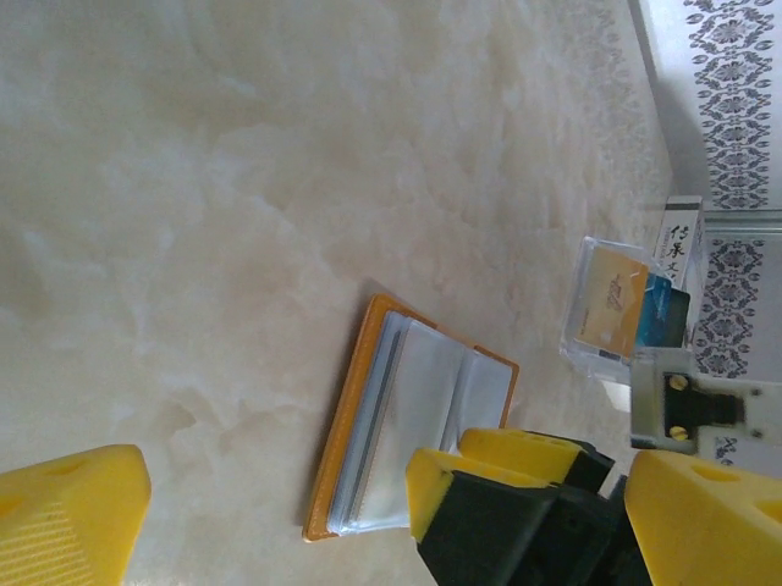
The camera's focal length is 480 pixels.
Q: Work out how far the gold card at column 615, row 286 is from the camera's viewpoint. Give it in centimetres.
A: 41.2 centimetres
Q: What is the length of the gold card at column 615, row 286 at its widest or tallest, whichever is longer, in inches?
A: 3.3 inches
